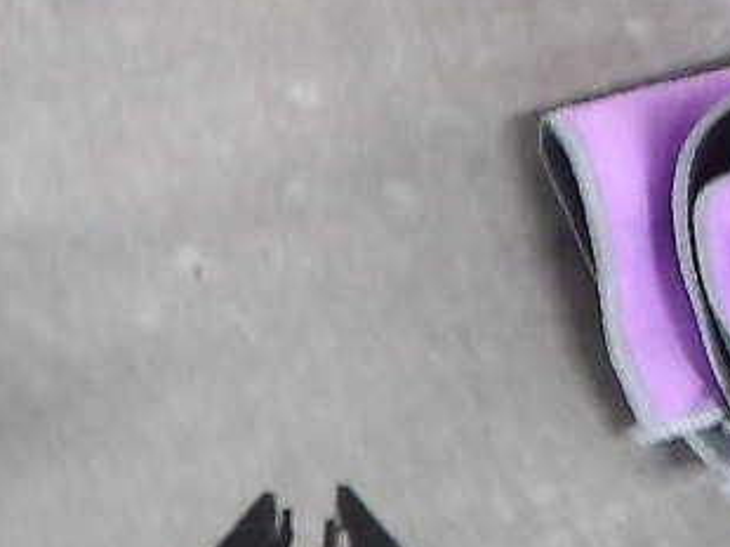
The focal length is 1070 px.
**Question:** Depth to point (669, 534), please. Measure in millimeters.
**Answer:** 346 millimeters

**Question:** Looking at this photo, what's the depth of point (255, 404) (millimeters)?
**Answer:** 320 millimeters

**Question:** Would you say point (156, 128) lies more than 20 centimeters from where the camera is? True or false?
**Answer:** true

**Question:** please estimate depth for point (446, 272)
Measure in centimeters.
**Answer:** 35 centimeters

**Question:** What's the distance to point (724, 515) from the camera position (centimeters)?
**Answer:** 35 centimeters

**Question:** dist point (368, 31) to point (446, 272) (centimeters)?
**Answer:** 9 centimeters

